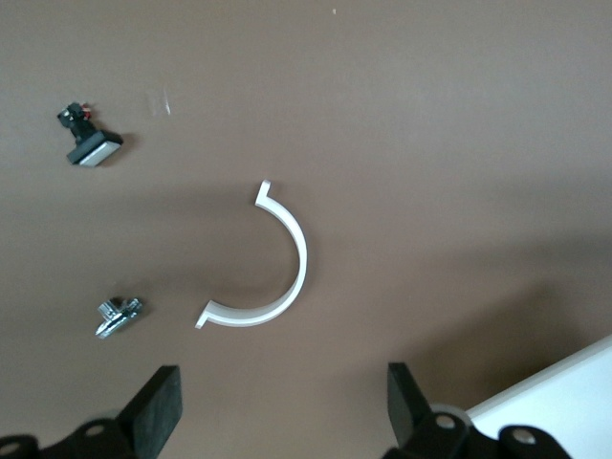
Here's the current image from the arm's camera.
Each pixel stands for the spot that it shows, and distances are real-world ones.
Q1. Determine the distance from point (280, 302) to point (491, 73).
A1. 34.8 centimetres

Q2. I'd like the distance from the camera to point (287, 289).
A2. 45.1 centimetres

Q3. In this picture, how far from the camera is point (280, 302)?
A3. 44.8 centimetres

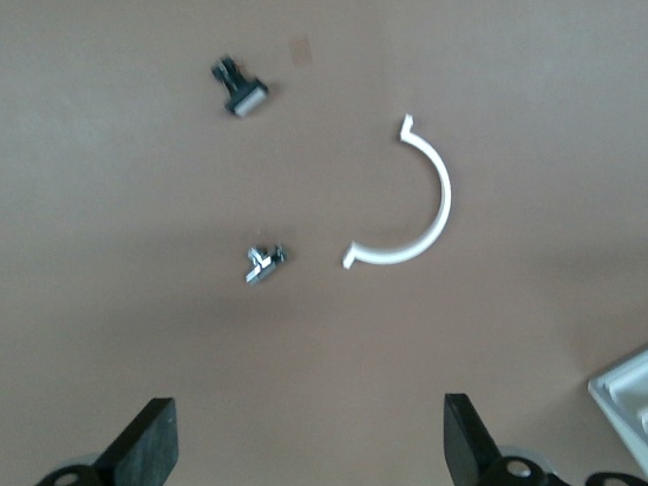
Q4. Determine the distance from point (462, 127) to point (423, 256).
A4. 16.2 centimetres

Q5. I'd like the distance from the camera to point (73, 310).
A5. 62.5 centimetres

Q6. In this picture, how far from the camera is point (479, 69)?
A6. 51.3 centimetres

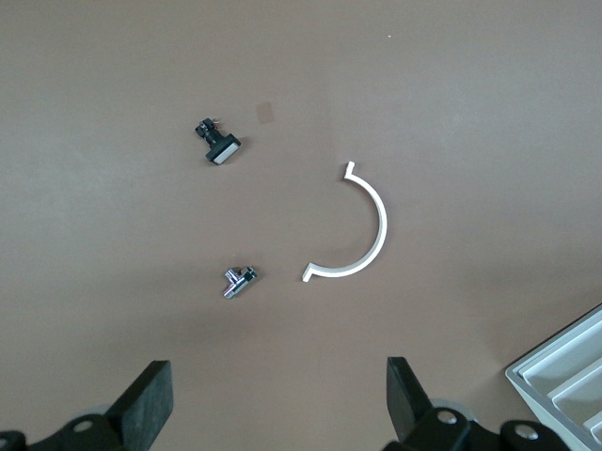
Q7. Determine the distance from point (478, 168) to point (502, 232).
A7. 10.6 centimetres

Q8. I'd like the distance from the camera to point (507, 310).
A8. 57.2 centimetres

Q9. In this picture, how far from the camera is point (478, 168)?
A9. 54.8 centimetres

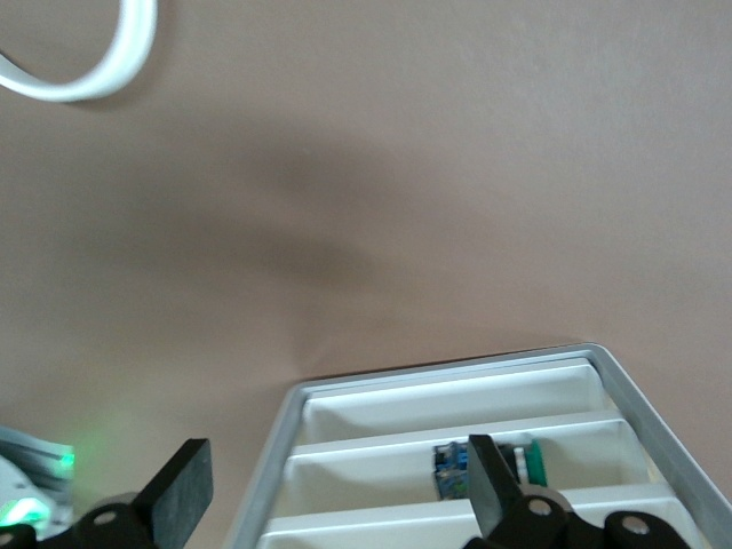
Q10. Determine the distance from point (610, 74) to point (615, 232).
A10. 11.3 centimetres

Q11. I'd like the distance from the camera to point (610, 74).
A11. 29.7 centimetres

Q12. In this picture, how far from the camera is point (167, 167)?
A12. 35.6 centimetres

